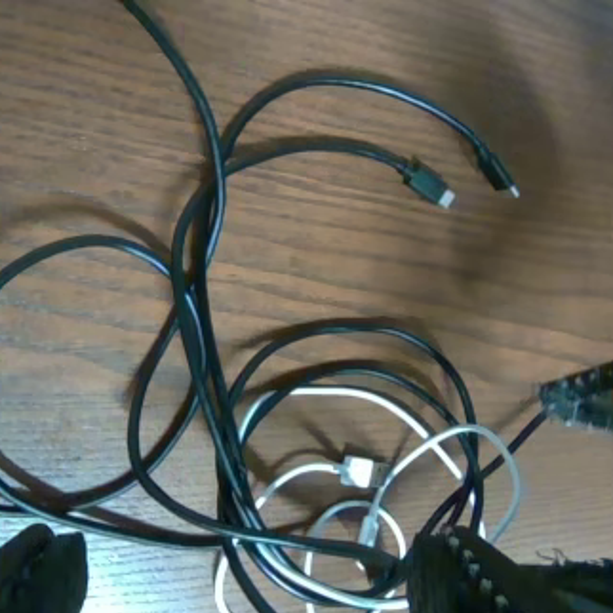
how far till the fingertips are even with the small plug @ x=425, y=181
Answer in centimeters.
=> Something like 22.9 centimetres.
Relative to the gripper, is the small plug @ x=425, y=181 on the left? (yes/no)
=> No.
The small plug @ x=425, y=181 - up or down from the tool axis in the wrist image?
=> Up, toward the small plug @ x=425, y=181.
